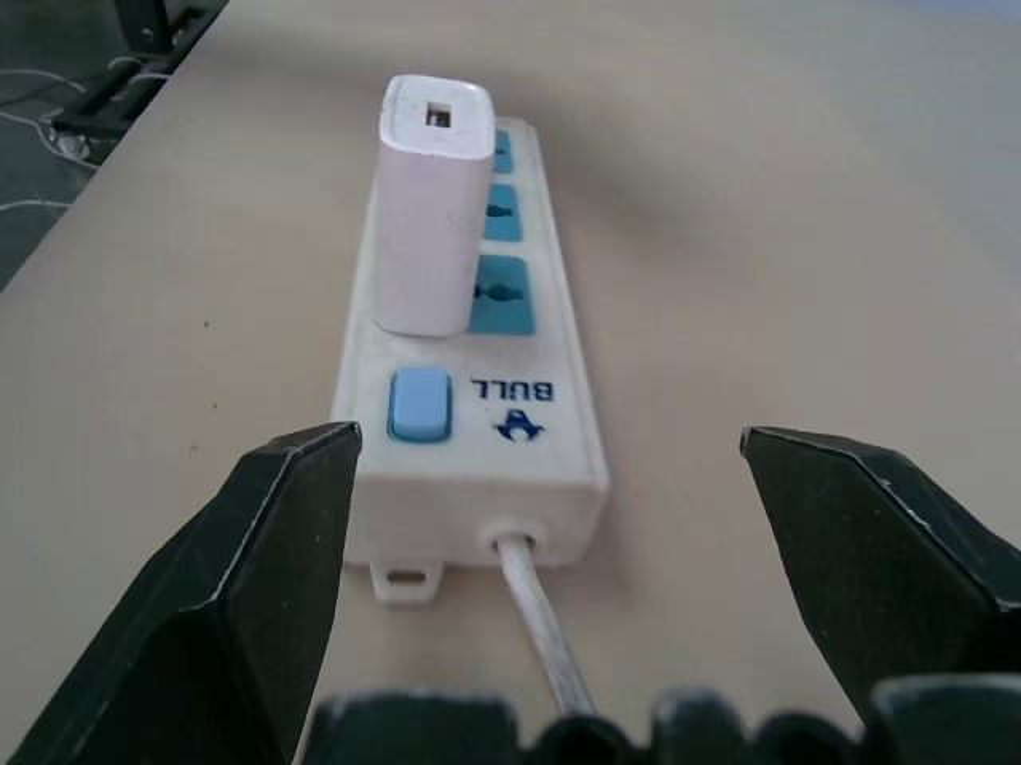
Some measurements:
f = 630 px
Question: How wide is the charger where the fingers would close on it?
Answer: 0.9 inches.

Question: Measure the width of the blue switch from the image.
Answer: 0.5 inches.

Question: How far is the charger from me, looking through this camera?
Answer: 5.0 inches.

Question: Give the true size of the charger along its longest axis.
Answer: 2.3 inches.

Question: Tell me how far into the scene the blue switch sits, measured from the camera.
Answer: 5.2 inches.

